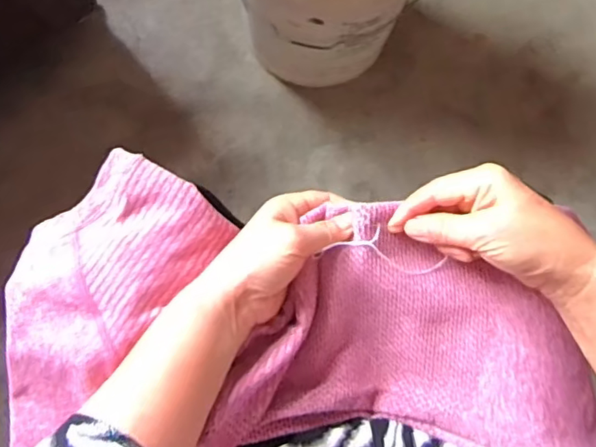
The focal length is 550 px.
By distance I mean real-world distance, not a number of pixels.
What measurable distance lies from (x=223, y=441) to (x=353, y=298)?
13.8 centimetres

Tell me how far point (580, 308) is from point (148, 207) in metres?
0.301

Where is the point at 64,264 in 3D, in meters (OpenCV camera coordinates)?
(-0.167, 0.027, 0.389)

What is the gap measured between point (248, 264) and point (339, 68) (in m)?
0.518

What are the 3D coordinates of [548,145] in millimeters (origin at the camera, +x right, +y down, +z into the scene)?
(398, -128, 876)

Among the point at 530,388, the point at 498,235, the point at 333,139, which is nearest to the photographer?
the point at 498,235

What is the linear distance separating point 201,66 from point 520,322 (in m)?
0.661

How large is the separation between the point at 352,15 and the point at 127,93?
16.27 inches

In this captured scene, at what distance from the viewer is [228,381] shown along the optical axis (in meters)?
0.405

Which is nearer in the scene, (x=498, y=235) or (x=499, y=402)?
(x=498, y=235)

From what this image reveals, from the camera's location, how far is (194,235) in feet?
1.325

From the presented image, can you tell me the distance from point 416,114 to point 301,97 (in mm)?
194

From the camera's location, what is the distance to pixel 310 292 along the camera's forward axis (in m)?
0.416

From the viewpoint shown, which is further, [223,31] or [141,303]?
[223,31]

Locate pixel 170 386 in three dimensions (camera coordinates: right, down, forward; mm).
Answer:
(-82, 101, 363)

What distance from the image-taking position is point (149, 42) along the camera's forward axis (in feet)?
2.926

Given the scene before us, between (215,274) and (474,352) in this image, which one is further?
(474,352)

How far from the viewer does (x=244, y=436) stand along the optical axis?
0.426 m

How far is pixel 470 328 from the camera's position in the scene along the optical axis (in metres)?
0.428

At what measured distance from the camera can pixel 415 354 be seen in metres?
0.439

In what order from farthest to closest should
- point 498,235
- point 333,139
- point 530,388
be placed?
1. point 333,139
2. point 530,388
3. point 498,235

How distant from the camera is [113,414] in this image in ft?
1.168

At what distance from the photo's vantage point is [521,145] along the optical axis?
0.878 metres
